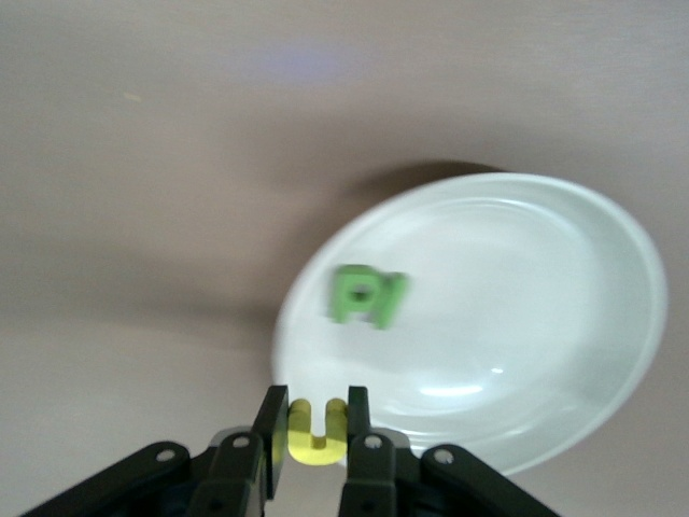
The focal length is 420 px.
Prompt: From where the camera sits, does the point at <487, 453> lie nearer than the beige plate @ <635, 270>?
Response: Nope.

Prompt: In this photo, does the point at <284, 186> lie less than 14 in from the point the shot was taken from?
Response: Yep.

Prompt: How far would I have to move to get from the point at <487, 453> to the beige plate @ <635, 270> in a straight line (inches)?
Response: It's about 5.6 in.

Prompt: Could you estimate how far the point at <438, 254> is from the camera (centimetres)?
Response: Estimated at 20.9 cm.

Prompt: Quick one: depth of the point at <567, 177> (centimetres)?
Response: I'd estimate 20.3 cm.

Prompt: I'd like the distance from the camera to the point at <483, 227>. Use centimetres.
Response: Maybe 20.3 cm.

